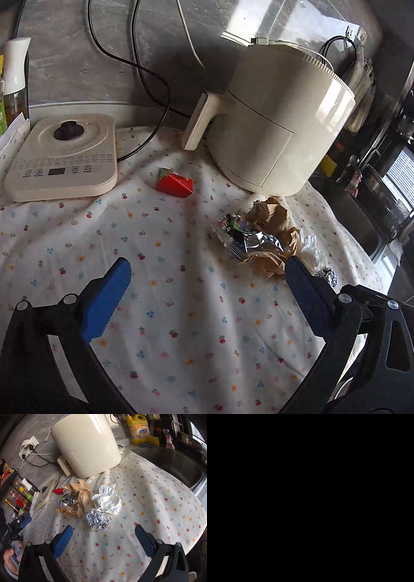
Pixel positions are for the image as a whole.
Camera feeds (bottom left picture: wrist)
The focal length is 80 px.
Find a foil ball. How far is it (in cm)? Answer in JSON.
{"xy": [97, 520], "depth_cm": 14.3}
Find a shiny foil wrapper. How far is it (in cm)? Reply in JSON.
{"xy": [67, 500], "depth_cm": 21.1}
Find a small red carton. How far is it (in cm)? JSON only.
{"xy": [58, 491], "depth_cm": 30.0}
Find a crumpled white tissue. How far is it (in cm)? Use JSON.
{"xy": [108, 500], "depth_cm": 18.3}
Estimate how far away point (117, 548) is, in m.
0.128
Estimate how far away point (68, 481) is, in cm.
35.2
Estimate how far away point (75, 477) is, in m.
0.334
